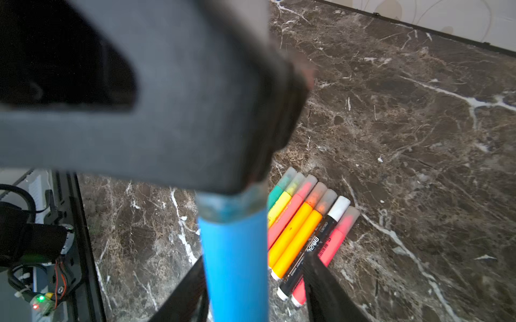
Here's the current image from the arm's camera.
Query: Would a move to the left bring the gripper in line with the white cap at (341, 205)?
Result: No.
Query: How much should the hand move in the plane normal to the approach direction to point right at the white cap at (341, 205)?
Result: 111 millimeters to the right, 70 millimeters down.
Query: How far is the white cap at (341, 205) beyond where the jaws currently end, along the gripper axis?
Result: 130 millimeters.
